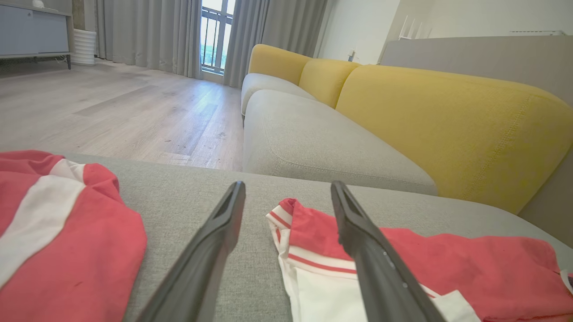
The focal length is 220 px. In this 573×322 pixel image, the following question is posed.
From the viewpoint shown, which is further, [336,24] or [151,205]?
[336,24]

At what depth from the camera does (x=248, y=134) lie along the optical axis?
0.92 metres

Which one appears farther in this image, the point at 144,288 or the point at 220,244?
the point at 144,288

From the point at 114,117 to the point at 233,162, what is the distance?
827 mm

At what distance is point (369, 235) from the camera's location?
0.07 m

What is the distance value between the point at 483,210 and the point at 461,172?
0.23 meters

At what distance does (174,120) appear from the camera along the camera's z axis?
1496 millimetres

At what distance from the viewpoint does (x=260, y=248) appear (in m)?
0.20

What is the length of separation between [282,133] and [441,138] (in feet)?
1.79

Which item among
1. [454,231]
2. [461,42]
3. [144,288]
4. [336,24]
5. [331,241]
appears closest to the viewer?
[144,288]

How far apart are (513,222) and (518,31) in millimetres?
1194

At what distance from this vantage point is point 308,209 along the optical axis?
212 millimetres

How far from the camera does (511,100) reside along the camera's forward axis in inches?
22.58

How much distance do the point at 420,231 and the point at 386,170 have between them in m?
0.35

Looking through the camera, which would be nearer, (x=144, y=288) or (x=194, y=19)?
(x=144, y=288)

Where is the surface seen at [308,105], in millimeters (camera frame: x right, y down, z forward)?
(114, -346, 1145)

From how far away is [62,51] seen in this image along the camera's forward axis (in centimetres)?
187.6

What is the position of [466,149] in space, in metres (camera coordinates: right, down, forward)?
(0.546, -0.068, 0.650)

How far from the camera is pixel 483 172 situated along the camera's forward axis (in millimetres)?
620

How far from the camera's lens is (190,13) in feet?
9.35

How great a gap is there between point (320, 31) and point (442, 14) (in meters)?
2.05

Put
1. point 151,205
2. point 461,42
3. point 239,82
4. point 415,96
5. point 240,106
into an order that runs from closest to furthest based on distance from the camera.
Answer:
point 151,205, point 415,96, point 461,42, point 240,106, point 239,82

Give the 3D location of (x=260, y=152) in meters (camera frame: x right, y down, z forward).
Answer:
(-0.073, -0.053, 0.615)
